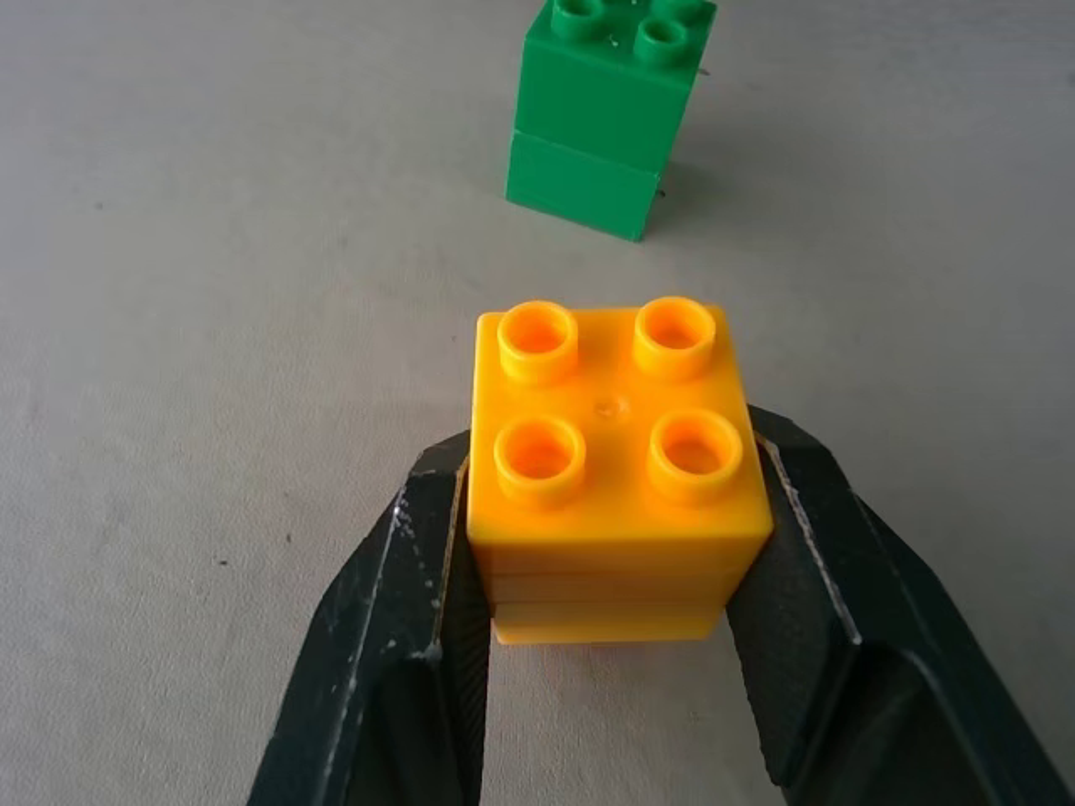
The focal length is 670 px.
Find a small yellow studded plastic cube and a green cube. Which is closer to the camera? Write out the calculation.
Small yellow studded plastic cube: at (617, 507), depth: about 7.1 cm
Green cube: at (602, 193), depth: about 13.9 cm
Compare the depths: 7.1 < 13.9
Closer: small yellow studded plastic cube
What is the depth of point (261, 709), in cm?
9.1
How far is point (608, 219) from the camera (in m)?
0.142
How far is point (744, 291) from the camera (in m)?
0.138
